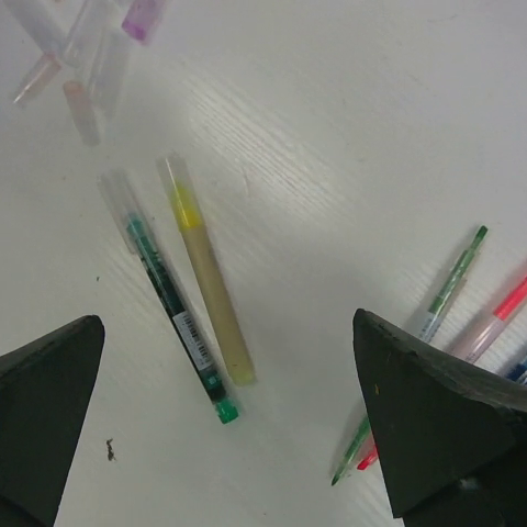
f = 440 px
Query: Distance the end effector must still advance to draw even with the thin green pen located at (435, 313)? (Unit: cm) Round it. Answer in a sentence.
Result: That'd be 3 centimetres.
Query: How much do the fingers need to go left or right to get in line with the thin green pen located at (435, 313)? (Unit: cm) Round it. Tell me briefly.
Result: Approximately 9 centimetres to the right.
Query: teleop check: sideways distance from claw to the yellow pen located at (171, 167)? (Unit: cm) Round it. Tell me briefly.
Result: Estimate: 3 centimetres to the left.
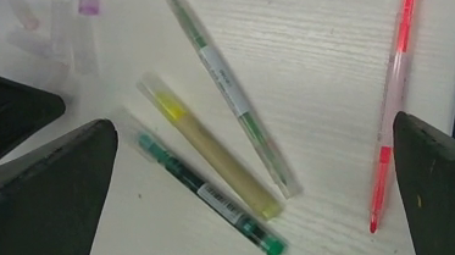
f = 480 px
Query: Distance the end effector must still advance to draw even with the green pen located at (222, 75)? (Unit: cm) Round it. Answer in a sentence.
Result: That'd be 10 centimetres.
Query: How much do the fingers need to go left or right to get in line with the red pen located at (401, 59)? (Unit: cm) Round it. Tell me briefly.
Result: Approximately 7 centimetres to the right.
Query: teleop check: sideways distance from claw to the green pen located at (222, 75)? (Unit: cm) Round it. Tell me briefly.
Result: Estimate: 2 centimetres to the left.
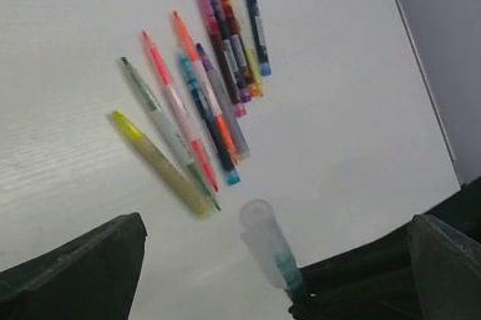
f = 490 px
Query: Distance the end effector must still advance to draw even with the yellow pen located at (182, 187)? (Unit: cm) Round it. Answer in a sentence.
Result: That'd be 14 centimetres.
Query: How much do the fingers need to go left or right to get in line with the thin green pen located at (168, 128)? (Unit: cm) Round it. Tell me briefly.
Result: Approximately 9 centimetres to the left.
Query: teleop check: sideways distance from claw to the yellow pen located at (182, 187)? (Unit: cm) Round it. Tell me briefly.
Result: Estimate: 8 centimetres to the left.
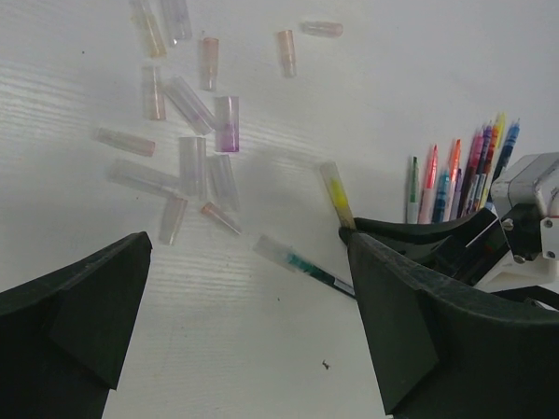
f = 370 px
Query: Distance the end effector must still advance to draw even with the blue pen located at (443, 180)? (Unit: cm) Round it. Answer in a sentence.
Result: That'd be 18 centimetres.
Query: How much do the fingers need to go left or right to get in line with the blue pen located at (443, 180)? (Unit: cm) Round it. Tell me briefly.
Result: Approximately 20 centimetres to the right.
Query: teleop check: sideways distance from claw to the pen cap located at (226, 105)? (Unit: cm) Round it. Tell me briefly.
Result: Estimate: 2 centimetres to the left.
